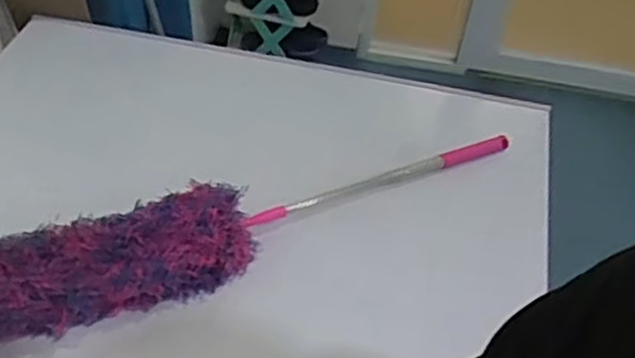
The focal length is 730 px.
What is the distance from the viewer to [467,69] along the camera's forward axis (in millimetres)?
2477

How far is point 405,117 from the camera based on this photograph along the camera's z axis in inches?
43.91

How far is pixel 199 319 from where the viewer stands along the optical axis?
750 millimetres

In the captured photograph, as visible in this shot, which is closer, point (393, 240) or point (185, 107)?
point (393, 240)

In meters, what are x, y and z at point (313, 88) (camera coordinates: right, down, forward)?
(-0.007, -0.131, 1.087)

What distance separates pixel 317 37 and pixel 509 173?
1.31 meters

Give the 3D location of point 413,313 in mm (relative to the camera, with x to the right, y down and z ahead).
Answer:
(109, 155, 858)

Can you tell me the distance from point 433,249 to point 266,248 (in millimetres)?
212

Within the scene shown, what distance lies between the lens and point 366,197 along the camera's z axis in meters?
0.88

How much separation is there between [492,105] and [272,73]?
317 mm

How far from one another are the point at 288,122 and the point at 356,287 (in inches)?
14.53

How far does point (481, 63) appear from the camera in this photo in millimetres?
2543

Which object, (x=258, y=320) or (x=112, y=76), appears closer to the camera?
(x=258, y=320)

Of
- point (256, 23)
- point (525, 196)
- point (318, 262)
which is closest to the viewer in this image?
point (318, 262)

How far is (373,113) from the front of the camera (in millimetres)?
1113

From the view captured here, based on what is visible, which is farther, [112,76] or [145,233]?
[112,76]

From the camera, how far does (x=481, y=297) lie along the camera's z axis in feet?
2.94

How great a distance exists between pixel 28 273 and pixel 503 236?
561mm

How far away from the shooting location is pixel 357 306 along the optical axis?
0.84 metres

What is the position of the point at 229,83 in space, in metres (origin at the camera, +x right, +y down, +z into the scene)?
(-0.132, -0.142, 1.105)

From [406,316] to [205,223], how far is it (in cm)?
26.4

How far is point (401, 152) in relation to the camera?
1168 mm

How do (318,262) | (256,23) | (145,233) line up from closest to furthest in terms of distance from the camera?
(145,233), (318,262), (256,23)
